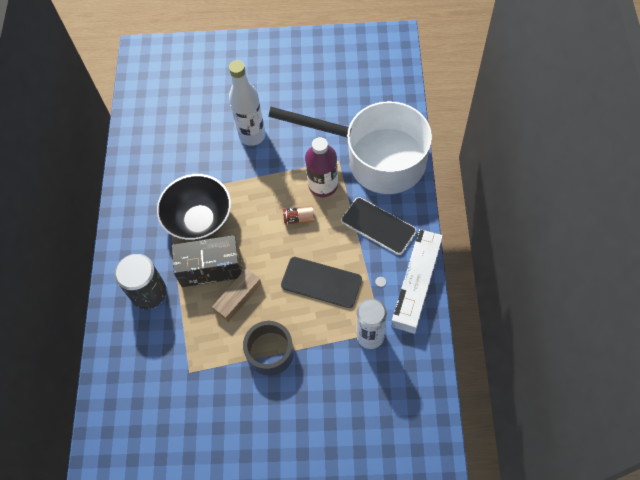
Query: Find the distance between the block at pixel (237, 295) and the box at pixel (416, 281). I need it in m. Number only.
Result: 0.35
Query: How far into the scene is the box at pixel (416, 281), counting from the camera? I need it in m. Number only.
Result: 1.40
Query: Is the spot at pixel (455, 306) nearer to the point the photo was taken from than the block at pixel (237, 295)?
Result: no
Query: Checking: how far is the phone at pixel (378, 226) from the bottle at pixel (321, 168)? I need it in m. Number only.
Result: 0.17
